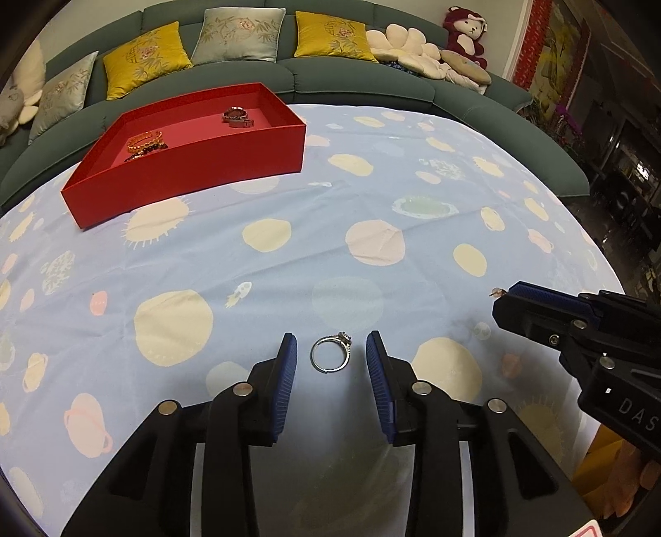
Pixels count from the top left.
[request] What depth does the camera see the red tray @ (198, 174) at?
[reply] 18.7 cm
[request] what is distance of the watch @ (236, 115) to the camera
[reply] 30.2 cm
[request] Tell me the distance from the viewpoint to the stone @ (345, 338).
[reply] 13.9 cm
